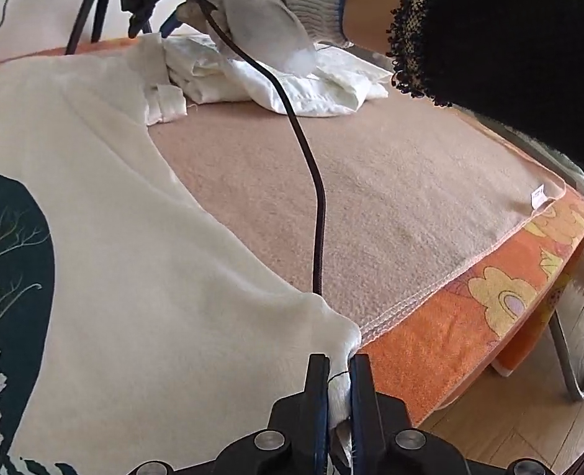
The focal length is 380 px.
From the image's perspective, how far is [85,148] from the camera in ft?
0.713

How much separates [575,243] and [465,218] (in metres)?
0.141

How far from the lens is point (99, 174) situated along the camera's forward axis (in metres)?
0.201

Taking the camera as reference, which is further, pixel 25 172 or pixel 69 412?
pixel 25 172

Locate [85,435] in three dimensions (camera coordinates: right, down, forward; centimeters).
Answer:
(-7.0, 6.2, 10.0)

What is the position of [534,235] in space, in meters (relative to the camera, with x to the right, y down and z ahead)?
(0.194, -0.005, 0.264)

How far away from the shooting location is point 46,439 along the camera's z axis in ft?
0.305

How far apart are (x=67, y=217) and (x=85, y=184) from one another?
2.9 cm

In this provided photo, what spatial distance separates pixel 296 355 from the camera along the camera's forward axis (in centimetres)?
13.7

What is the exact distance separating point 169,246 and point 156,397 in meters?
0.073

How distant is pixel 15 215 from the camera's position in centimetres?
16.3

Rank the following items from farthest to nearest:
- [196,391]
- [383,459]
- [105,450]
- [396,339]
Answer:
[396,339], [196,391], [105,450], [383,459]

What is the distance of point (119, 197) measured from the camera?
0.623 feet

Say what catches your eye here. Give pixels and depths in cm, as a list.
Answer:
- orange floral cloth (469, 325): 17.6 cm
- beige blanket (378, 202): 24.0 cm
- metal chair leg (563, 359): 52.4 cm

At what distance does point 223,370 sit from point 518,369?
2.123ft

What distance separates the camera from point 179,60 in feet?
0.972

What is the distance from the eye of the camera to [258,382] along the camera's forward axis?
5.06 inches

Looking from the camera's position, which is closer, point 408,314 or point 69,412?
point 69,412
